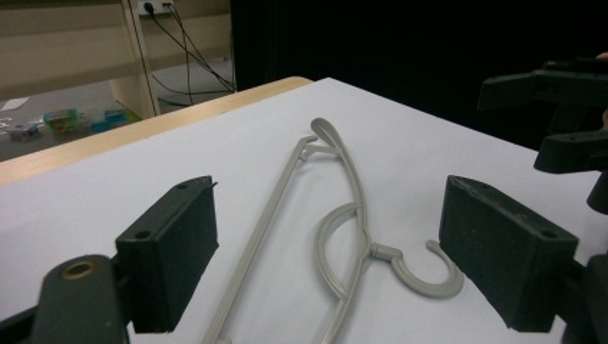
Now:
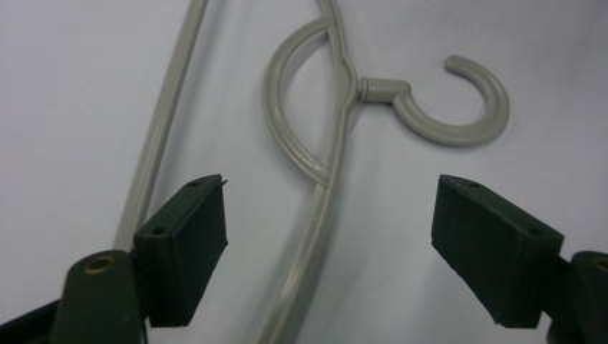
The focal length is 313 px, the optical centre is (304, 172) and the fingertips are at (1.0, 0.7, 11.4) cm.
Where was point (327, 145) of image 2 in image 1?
[348, 278]
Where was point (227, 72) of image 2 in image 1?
[292, 221]
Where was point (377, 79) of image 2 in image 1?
[383, 245]
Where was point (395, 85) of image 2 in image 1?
[393, 251]
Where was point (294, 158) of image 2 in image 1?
[327, 280]
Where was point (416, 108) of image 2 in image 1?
[405, 267]
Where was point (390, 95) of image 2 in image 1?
[390, 256]
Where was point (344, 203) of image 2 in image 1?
[355, 317]
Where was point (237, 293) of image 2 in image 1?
out of view
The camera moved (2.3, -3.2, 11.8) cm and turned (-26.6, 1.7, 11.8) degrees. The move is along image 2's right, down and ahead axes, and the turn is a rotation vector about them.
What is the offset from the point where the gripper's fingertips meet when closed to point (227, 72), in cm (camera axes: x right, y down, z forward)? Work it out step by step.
Same point in image 1: (292, 221)
Lens distortion: small
Corrected for the turn = (292, 221) rotated by (26.6, -1.7, -11.8) degrees = (277, 76)
Shift in x = 277 - 227 = 50 px
Pixels from centre = 277 - 304 = -27 px
Depth = (focal length · move right - pixels from centre · move ahead) / shift = (313 · 2.3 - (-27) · 11.8) / 50 = (719.9 - (-318.6)) / 50 = 1038.5 / 50 = 20.8 cm
Right of the camera = (x - centre x) · depth / focal length = (227 - 304) · 20.8 / 313 = -5.1 cm
Down from the camera = (y - centre y) · depth / focal length = (72 - 172) · 20.8 / 313 = -6.6 cm
From the fingertips = (right, down, depth) - fingertips = (-5.1, -6.6, 20.8) - (1.0, 0.7, 11.4) = (-6.1, -7.3, 9.4) cm
If I closed now, would that point be between the fingertips? no
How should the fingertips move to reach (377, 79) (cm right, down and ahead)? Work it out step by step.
Same point in image 1: (383, 245)
Lens distortion: small
Corrected for the turn = (383, 245) rotated by (26.6, -1.7, -11.8) degrees = (372, 81)
Shift in x = 372 - 377 = -5 px, too small to triangulate
Depth by eye ≈ 18.0 cm
Right of the camera = (x - centre x) · depth / focal length = (377 - 304) · 18.0 / 313 = 4.2 cm
Down from the camera = (y - centre y) · depth / focal length = (79 - 172) · 18.0 / 313 = -5.3 cm
From the fingertips = (right, down, depth) - fingertips = (4.2, -5.3, 18.0) - (1.0, 0.7, 11.4) = (3.2, -6.0, 6.6) cm
If I closed now, would that point be between the fingertips? no
